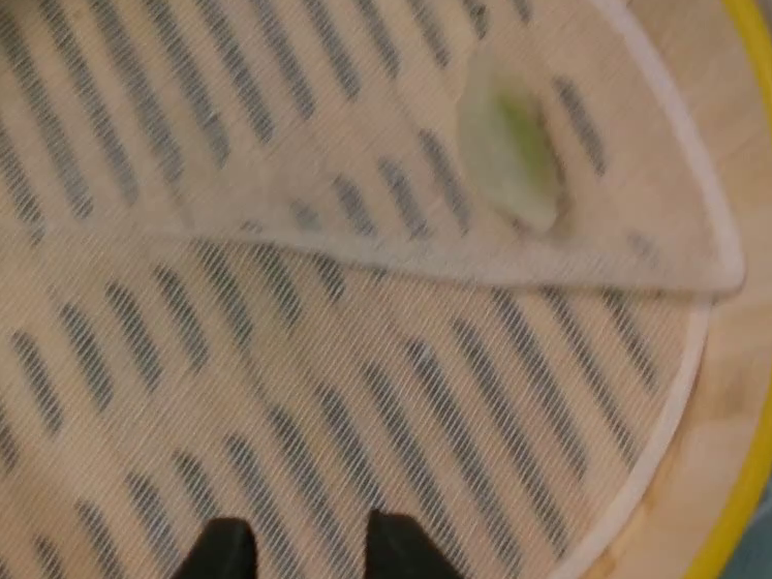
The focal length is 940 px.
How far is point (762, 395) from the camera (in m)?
0.227
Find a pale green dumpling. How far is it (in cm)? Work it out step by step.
Position in the image: (507, 159)
Opposite edges: (476, 52), (528, 228)
Size in pixels = sqrt((528 - 476)**2 + (228 - 52)**2) = 184 px
True size ~ 5.4 cm
Distance = focal length * true size / size in pixels = 940 * 5.4 / 184 = 27.6 cm
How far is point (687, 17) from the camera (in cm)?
24.7
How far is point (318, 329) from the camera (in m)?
0.258
